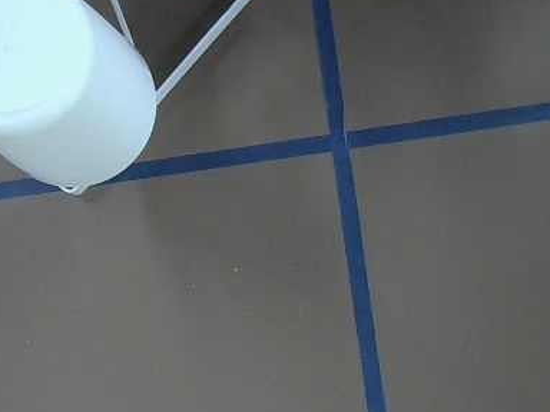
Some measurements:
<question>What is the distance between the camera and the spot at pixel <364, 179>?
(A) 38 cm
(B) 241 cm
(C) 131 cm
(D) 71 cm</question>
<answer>(A)</answer>
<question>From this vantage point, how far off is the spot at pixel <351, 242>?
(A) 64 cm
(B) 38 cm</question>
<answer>(B)</answer>
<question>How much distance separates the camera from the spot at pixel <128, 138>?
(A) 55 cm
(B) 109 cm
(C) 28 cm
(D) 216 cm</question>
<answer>(C)</answer>
